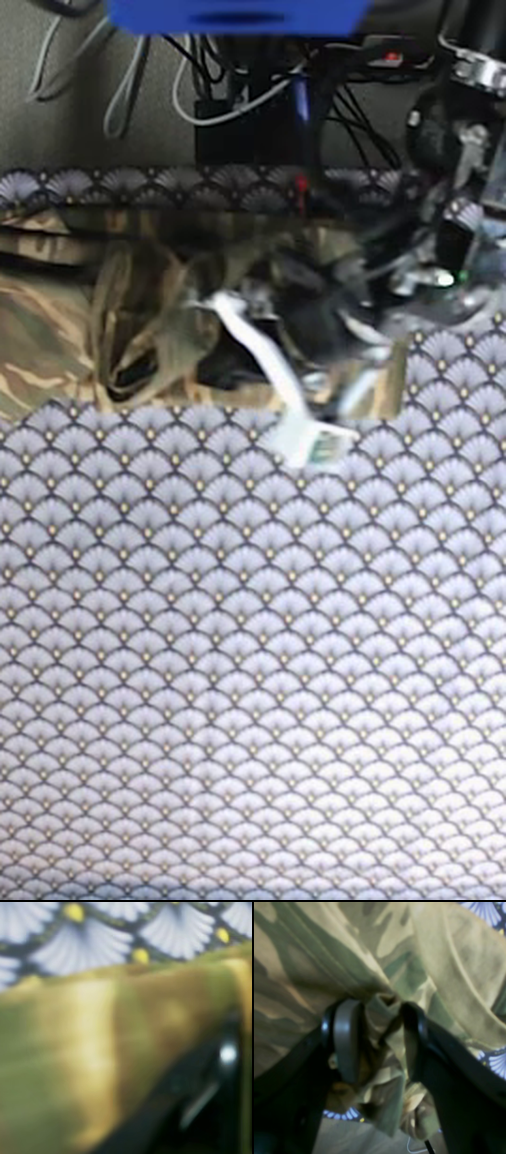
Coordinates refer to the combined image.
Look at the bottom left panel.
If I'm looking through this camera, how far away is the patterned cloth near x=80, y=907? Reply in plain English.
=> 14.0 cm from the camera.
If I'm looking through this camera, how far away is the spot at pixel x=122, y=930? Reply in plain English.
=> 14.2 cm from the camera.
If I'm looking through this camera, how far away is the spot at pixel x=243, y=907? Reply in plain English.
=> 15.5 cm from the camera.
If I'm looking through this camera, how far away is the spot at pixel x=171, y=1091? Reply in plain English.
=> 8.4 cm from the camera.
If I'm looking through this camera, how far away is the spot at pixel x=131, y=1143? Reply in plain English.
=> 7.1 cm from the camera.
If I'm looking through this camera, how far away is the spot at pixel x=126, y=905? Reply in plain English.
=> 14.4 cm from the camera.
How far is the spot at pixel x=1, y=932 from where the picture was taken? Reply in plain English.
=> Estimated at 13.4 cm.
